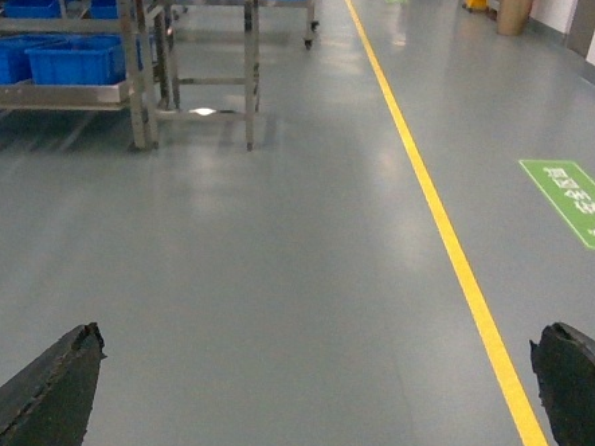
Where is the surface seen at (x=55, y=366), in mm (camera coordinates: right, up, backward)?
(-37, -22, -81)

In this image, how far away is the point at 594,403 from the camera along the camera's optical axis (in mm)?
88

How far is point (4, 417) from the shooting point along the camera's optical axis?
0.231ft

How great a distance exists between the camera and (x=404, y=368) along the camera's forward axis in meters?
1.444

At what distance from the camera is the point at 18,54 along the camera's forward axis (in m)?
2.360

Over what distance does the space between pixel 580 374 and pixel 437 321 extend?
158.0 centimetres

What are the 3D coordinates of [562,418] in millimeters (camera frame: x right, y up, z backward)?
(45, -34, -95)

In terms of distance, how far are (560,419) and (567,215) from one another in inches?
92.35

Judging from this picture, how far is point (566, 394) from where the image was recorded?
94mm

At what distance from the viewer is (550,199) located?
2.315 m

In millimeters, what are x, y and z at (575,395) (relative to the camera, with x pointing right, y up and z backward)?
(46, -28, -92)

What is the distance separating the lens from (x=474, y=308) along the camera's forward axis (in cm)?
166.7

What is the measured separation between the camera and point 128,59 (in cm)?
235.8

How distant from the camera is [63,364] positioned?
82mm
